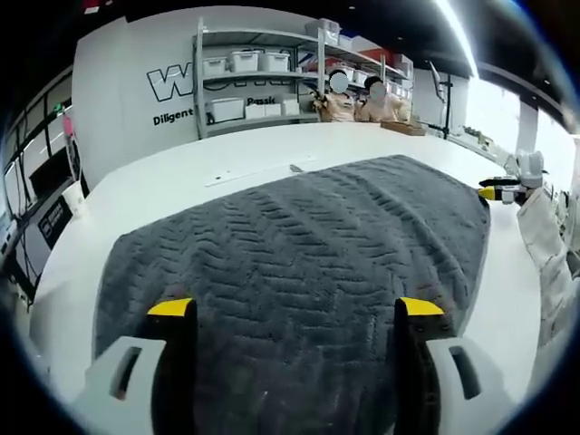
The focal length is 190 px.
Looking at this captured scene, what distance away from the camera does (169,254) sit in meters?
0.180

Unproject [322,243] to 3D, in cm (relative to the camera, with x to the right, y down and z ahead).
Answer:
(3.0, 2.7, 19.8)

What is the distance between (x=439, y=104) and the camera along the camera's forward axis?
3.304 metres

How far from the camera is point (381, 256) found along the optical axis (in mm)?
179

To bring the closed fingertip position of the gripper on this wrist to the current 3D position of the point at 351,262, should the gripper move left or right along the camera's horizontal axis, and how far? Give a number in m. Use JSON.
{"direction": "right", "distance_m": 0.058}

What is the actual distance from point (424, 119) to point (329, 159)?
212.99 inches

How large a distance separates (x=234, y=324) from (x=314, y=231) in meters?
0.131

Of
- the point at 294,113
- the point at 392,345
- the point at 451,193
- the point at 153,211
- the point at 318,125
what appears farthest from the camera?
the point at 294,113

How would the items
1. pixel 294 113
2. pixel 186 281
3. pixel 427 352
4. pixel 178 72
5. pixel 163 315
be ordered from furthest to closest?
pixel 294 113, pixel 178 72, pixel 186 281, pixel 163 315, pixel 427 352

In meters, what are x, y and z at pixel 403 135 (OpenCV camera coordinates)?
(0.652, -0.483, 0.924)

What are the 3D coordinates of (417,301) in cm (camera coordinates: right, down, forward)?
(7.2, 4.9, 8.6)

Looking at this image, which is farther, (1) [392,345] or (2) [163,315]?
(1) [392,345]

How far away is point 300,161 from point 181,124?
2334 mm

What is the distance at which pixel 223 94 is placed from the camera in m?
2.038

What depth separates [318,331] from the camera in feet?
0.393

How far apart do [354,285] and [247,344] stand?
3.92 inches

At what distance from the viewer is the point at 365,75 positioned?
2390mm

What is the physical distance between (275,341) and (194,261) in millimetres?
116

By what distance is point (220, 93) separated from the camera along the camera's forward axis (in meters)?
2.011

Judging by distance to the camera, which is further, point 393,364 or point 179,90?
point 179,90

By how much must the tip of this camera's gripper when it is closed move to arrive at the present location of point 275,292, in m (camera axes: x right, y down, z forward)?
(-0.012, 0.011, 0.025)

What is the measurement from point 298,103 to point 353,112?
1.141m

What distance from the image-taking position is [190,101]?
6.042 ft

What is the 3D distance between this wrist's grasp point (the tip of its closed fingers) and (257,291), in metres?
0.039

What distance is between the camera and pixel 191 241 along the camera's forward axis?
0.200 meters

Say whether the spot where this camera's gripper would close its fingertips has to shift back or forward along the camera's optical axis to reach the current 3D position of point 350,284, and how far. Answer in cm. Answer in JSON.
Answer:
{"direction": "forward", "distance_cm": 2.9}

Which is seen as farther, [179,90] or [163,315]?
[179,90]
